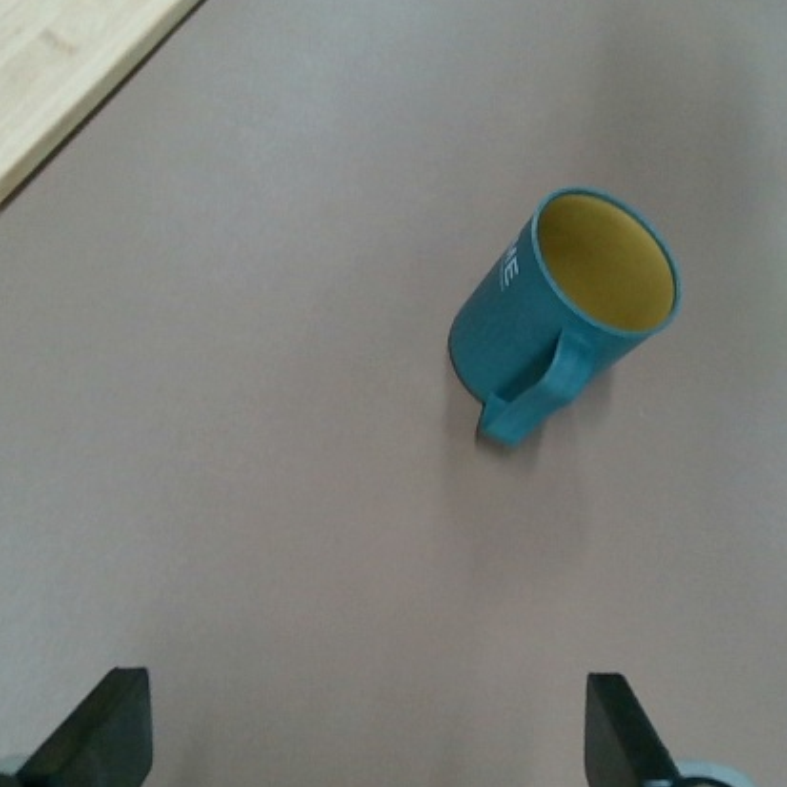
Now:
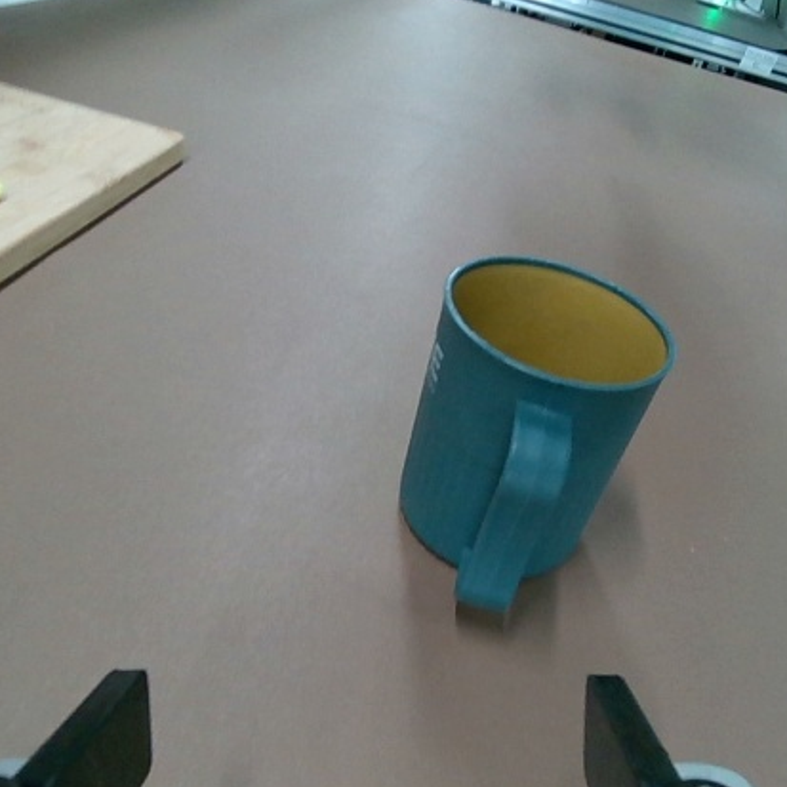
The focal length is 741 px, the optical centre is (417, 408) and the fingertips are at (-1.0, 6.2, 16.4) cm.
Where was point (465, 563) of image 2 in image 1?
[493, 407]
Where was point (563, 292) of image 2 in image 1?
[616, 230]
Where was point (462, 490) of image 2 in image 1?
[503, 361]
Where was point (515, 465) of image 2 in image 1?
[553, 372]
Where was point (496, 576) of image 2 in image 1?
[514, 427]
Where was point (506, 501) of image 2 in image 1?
[541, 393]
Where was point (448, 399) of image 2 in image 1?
[512, 302]
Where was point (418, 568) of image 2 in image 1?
[455, 396]
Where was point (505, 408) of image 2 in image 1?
[553, 327]
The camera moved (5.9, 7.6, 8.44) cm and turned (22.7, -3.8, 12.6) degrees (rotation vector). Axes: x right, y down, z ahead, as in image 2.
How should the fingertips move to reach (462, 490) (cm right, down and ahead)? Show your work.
Match in image 1: (503, 361)
Lens distortion: small
With the camera's turn undone = (503, 361) rotated by (-22.7, 3.8, -12.6) degrees = (580, 638)
Shift in y = 638 - 490 = 148 px
Pixels from centre = 638 - 408 = 230 px
Depth = (focal length * move down - pixels from centre * move ahead) / shift = (741 * 7.6 - 230 * 8.44) / 148 = (5631.6 - 1941.2) / 148 = 3690.4 / 148 = 24.9 cm
Right of the camera = (x - centre x) * depth / focal length = (462 - 417) * 24.9 / 741 = 1.5 cm
Down from the camera = (y - centre y) * depth / focal length = (490 - 408) * 24.9 / 741 = 2.8 cm
Offset = (right, down, depth) - fingertips = (1.5, 2.8, 24.9) - (-1.0, 6.2, 16.4) = (2.5, -3.4, 8.5) cm
Would closing now pinch that exact spot? no
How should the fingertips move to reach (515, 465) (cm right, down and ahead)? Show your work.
Match in image 1: (553, 372)
Lens distortion: small
With the camera's turn undone = (553, 372) rotated by (-22.7, 3.8, -12.6) degrees = (635, 638)
Shift in y = 638 - 465 = 173 px
Pixels from centre = 638 - 408 = 230 px
Depth = (focal length * move down - pixels from centre * move ahead) / shift = (741 * 7.6 - 230 * 8.44) / 173 = (5631.6 - 1941.2) / 173 = 3690.4 / 173 = 21.3 cm
Right of the camera = (x - centre x) * depth / focal length = (515 - 417) * 21.3 / 741 = 2.8 cm
Down from the camera = (y - centre y) * depth / focal length = (465 - 408) * 21.3 / 741 = 1.6 cm
Offset = (right, down, depth) - fingertips = (2.8, 1.6, 21.3) - (-1.0, 6.2, 16.4) = (3.8, -4.6, 4.9) cm
Would closing now pinch that exact spot? no
